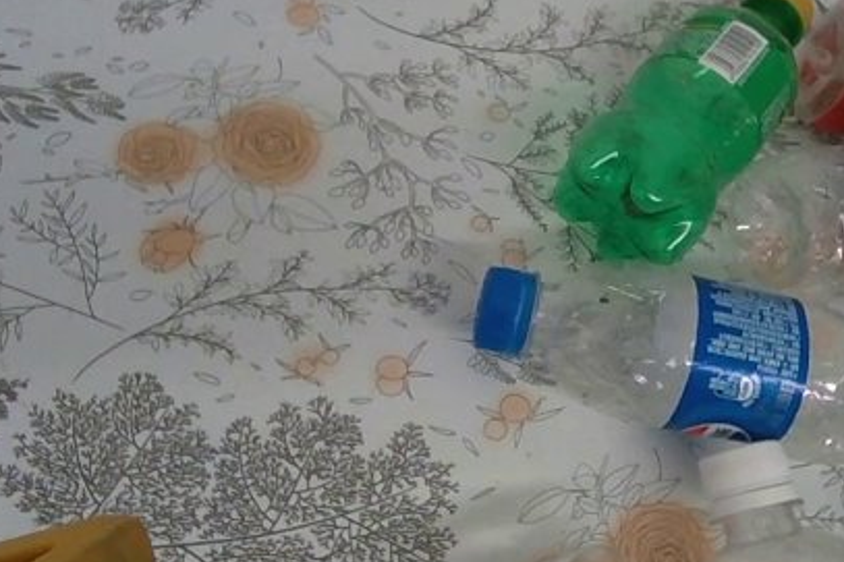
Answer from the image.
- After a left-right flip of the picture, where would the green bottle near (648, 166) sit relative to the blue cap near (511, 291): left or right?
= left
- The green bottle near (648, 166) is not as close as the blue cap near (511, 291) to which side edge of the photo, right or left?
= left
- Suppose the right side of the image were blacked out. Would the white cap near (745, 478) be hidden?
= yes
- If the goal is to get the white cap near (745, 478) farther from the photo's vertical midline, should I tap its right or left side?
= left
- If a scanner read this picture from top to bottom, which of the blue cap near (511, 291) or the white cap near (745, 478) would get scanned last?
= the white cap
